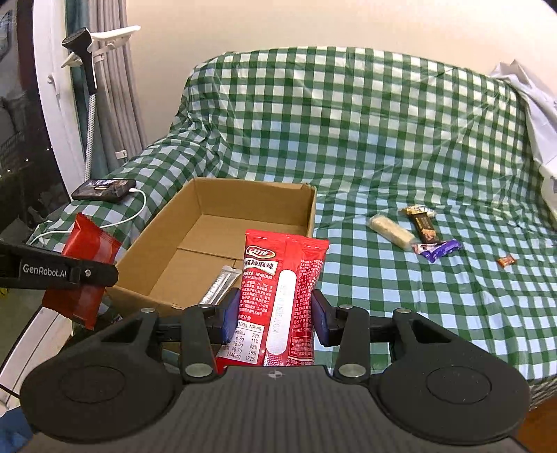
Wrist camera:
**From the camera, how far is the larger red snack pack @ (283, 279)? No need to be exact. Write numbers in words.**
fourteen centimetres

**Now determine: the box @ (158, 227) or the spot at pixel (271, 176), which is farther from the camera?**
the spot at pixel (271, 176)

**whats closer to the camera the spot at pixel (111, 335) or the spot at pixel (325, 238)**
the spot at pixel (111, 335)

